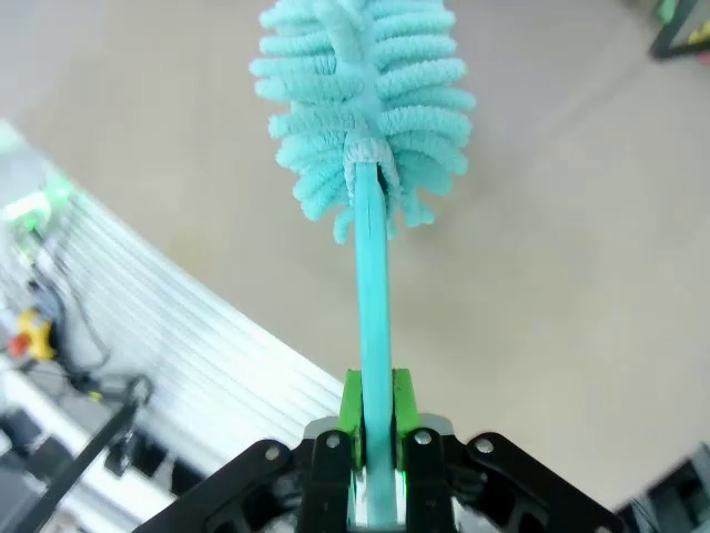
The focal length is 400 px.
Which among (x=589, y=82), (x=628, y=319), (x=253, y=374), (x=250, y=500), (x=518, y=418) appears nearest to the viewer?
(x=250, y=500)

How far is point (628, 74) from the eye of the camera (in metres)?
0.20

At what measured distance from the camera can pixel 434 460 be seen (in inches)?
3.58

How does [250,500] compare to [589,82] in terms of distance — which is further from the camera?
[589,82]

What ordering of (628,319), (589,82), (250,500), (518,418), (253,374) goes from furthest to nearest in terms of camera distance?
(253,374), (518,418), (628,319), (589,82), (250,500)

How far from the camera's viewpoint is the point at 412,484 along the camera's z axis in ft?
0.27

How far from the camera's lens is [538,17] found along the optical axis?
0.21 metres

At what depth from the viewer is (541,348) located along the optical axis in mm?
297

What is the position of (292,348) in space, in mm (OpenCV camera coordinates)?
(-47, 64, 365)

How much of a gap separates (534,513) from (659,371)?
0.30m

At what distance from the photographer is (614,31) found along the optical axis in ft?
0.63

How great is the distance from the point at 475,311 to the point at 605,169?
0.478ft

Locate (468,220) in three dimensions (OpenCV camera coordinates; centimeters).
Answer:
(8.8, -4.1, 27.7)

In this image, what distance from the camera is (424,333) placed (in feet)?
1.06

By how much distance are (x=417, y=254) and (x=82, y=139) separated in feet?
1.18

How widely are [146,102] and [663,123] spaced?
1.373 feet

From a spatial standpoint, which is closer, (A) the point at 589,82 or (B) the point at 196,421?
(A) the point at 589,82

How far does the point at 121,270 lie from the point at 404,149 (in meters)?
0.57

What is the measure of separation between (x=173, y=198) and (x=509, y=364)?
328 mm

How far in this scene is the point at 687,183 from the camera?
211 millimetres

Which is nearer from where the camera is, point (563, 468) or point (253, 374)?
point (563, 468)

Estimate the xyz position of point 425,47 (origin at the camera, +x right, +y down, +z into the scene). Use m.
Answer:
(0.028, -0.079, 0.122)

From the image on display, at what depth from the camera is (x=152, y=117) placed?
12.55 inches
